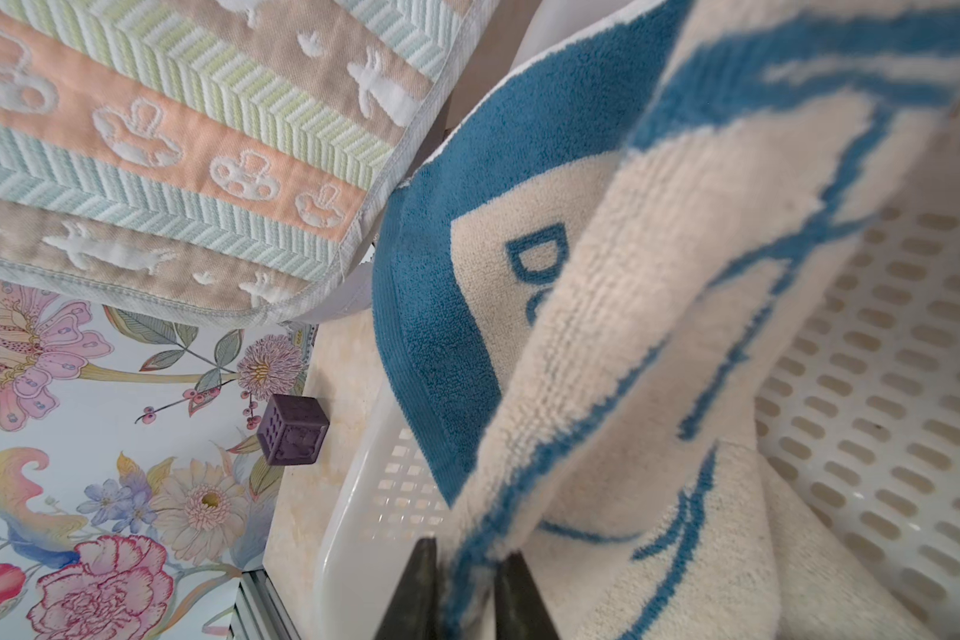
### How far left or right of the fingertips is the blue-and-white DORAEMON towel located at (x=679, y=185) (mm)?
30 millimeters right to line up with the blue-and-white DORAEMON towel.

